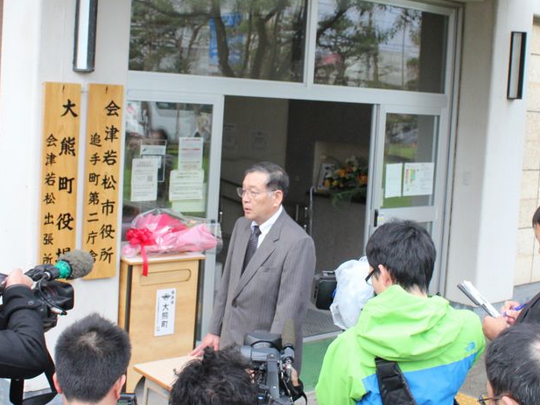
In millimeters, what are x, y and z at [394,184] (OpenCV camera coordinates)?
(1230, -185, 7425)

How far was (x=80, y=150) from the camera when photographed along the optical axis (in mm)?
4861

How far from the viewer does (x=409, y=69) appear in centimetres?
750

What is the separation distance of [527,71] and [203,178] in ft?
13.4

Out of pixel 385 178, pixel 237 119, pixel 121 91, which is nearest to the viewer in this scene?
pixel 121 91

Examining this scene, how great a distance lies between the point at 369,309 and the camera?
2.60 metres

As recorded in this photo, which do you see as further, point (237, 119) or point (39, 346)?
point (237, 119)

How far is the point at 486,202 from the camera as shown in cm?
762

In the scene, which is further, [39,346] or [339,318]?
[339,318]

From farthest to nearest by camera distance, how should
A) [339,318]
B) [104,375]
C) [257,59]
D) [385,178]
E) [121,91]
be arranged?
1. [385,178]
2. [257,59]
3. [121,91]
4. [339,318]
5. [104,375]

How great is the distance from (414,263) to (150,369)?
180cm

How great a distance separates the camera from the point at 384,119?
282 inches

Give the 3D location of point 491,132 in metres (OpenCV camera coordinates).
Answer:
(2.23, -0.71, 7.52)

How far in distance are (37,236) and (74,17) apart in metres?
1.40

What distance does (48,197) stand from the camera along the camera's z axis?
4724 mm

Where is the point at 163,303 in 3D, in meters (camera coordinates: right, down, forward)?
(-0.78, 0.73, 5.55)

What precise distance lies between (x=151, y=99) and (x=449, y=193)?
12.0ft

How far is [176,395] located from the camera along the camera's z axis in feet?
8.15

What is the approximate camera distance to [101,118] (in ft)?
16.1

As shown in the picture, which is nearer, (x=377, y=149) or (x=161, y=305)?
(x=161, y=305)

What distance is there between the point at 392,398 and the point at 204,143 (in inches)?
143

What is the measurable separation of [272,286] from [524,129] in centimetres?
500

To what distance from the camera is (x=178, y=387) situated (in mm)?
2487
